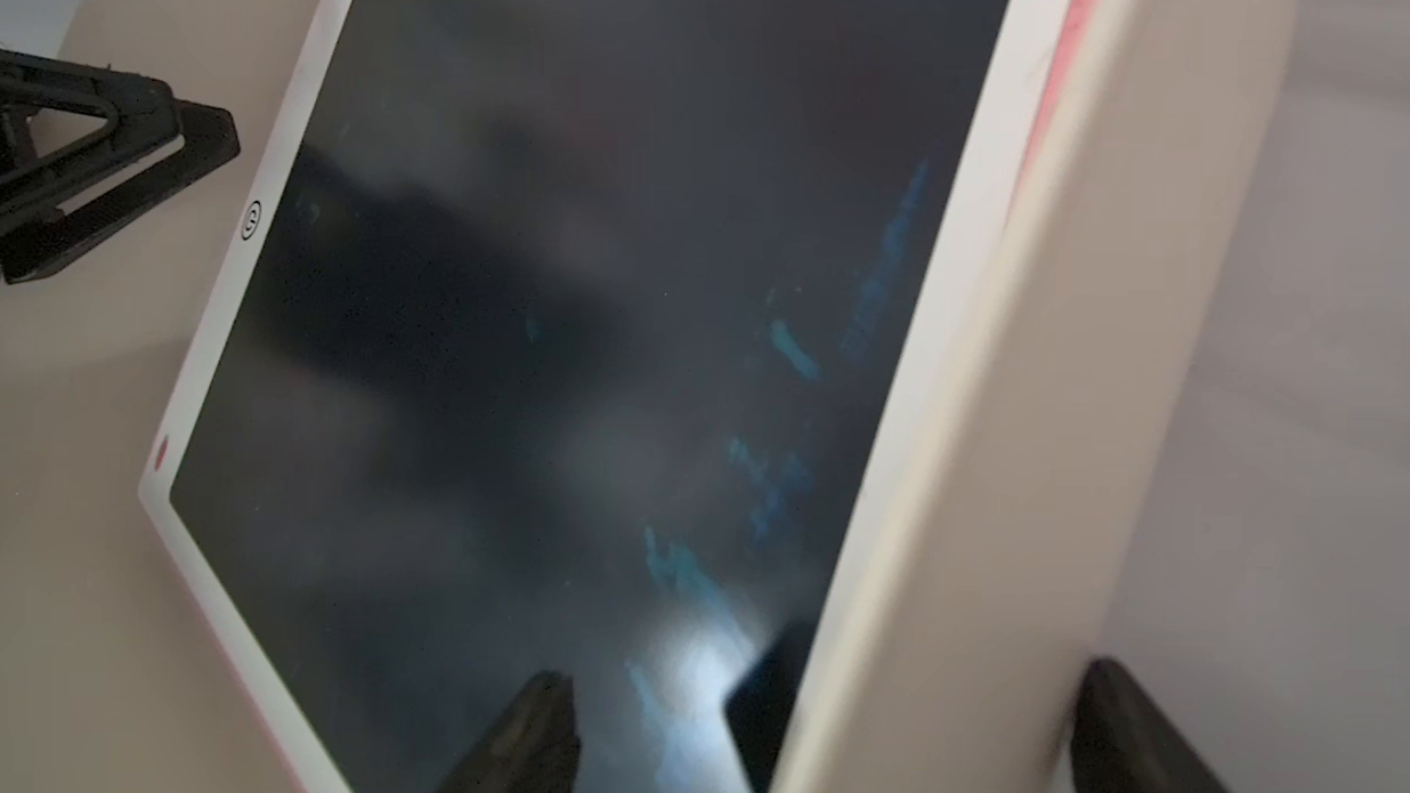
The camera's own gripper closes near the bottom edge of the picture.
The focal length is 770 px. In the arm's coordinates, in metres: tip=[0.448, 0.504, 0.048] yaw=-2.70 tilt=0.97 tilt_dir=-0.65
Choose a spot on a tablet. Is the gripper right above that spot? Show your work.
Tablet: pixel (620, 225)
Spot straight below the gripper: (823, 730)
Error right in the picture: about -0.041 m
Error up in the picture: about 0.074 m
Picture right, in the arm's axes = (cos(yaw), sin(yaw)) = (cos(-2.70), sin(-2.70)) = (-0.904, -0.427)
Picture up, in the arm's axes = (-sin(yaw), cos(yaw)) = (0.427, -0.904)
Move = error right * picture right + error up * picture up = -0.041 * (-0.904, -0.427) + 0.074 * (0.427, -0.904) = (0.069, -0.049) m
Goal = tip + move = (0.448, 0.504) + (0.069, -0.049) = (0.517, 0.455) m
Distance to move = sqrt(0.069^2 + (-0.049)^2) = 0.085 m
Lined up (within 0.02 m)? 0.085 >= 0.02, so no
